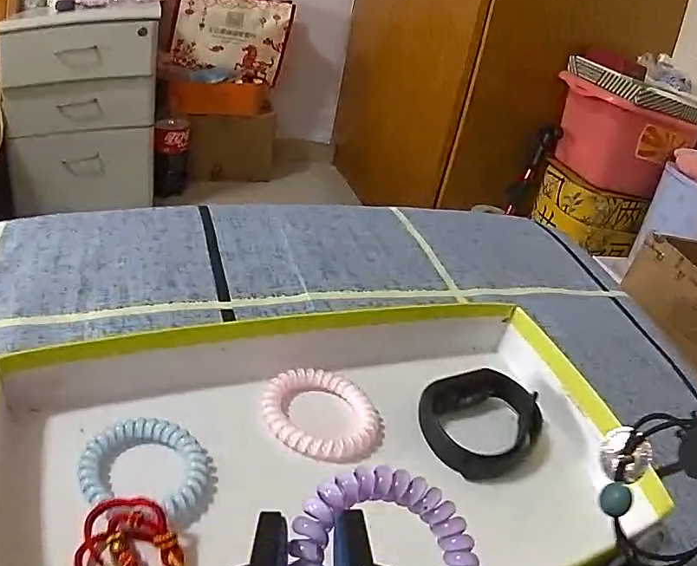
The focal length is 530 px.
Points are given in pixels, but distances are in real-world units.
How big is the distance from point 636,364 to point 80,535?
0.35 metres

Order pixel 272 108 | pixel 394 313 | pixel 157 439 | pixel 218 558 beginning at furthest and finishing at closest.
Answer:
pixel 272 108, pixel 394 313, pixel 157 439, pixel 218 558

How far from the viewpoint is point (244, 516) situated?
187 mm

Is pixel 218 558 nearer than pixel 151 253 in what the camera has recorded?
Yes

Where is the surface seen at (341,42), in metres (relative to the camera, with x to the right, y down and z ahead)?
(-0.009, -0.824, 1.691)

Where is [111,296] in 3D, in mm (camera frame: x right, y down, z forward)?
(-136, 4, 287)

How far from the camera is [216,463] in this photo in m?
0.21

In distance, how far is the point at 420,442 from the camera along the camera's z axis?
0.24 meters

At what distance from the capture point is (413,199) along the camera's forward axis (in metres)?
1.28

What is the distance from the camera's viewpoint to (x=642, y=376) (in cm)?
32.6

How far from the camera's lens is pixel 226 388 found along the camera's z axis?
0.24 meters

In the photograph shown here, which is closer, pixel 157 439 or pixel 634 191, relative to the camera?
pixel 157 439

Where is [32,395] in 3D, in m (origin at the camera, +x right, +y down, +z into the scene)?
(-0.140, 0.045, 0.204)

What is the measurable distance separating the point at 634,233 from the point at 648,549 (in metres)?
1.07

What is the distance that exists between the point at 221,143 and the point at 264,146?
0.447ft

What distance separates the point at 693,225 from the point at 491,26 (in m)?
0.55

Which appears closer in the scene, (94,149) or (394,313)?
(394,313)

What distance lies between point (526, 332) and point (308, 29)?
5.303 feet

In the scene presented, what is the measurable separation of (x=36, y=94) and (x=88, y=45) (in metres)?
0.17

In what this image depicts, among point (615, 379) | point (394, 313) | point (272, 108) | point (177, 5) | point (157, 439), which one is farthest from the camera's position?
point (272, 108)

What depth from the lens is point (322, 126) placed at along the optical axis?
6.066ft

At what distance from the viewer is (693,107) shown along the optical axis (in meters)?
0.93

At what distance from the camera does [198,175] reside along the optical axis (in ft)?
5.17
